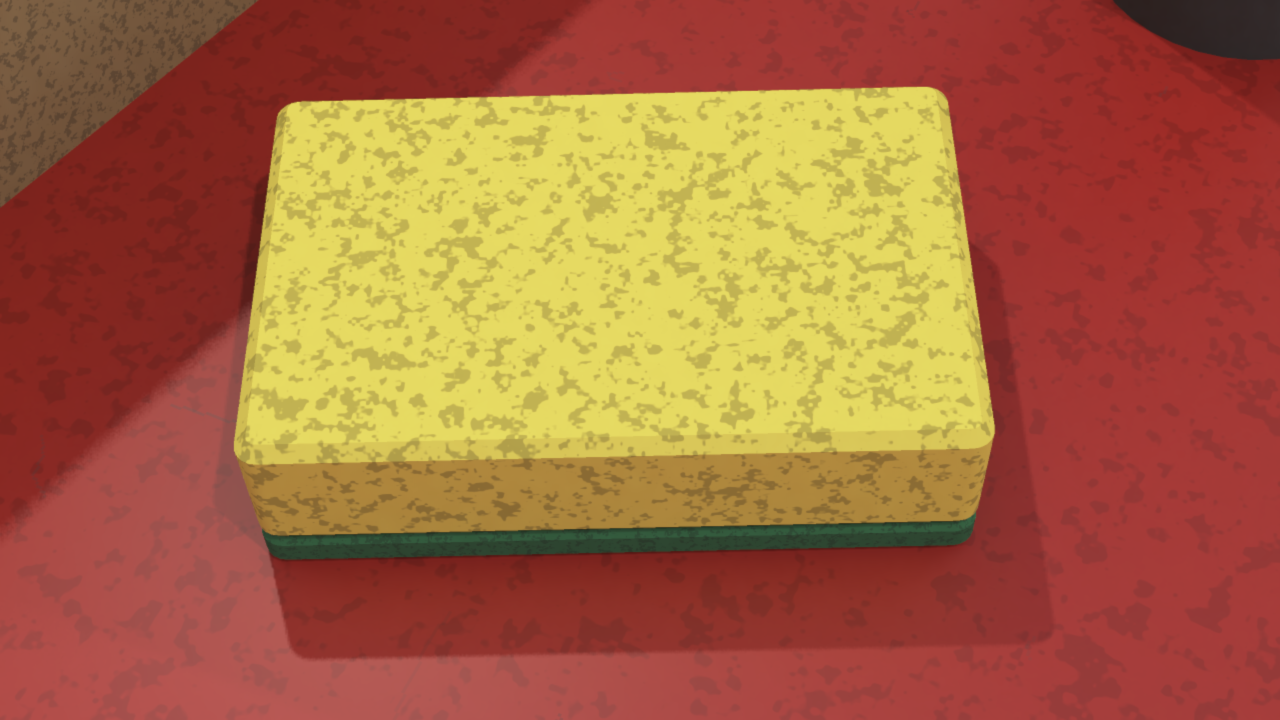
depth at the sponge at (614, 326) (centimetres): 28.3
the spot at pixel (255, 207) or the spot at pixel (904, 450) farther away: spot at pixel (255, 207)
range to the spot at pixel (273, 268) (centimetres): 29.1
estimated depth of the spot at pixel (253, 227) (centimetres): 33.4
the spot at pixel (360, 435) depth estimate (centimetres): 27.3
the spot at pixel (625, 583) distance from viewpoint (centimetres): 29.2
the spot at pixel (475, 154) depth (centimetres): 30.4
